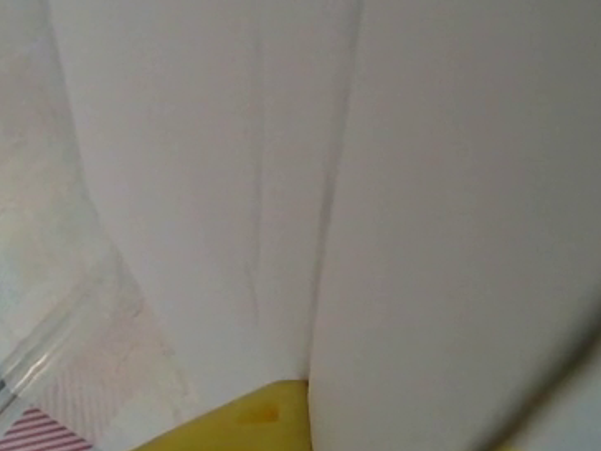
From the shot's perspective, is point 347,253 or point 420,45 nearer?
point 420,45

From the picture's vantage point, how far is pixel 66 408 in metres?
0.60

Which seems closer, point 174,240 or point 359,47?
point 359,47

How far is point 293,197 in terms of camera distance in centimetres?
19.9

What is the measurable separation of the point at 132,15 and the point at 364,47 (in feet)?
0.25

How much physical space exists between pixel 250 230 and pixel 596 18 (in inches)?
5.06

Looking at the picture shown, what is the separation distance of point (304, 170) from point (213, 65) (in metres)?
0.04

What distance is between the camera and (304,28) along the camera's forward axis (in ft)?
0.52

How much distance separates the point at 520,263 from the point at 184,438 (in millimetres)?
133

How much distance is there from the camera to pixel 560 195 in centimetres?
16.2

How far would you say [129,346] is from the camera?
0.40 meters

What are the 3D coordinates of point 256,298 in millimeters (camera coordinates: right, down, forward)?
(-16, 27, 247)

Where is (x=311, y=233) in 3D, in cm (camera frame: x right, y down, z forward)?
(0.3, 0.2, 20.6)

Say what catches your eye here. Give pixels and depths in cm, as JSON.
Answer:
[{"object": "paper box", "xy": [446, 103], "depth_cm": 15.8}]

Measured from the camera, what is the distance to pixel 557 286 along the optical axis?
185 mm

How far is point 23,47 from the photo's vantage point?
0.787ft

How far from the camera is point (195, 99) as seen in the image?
19.6cm

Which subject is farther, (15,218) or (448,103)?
(15,218)
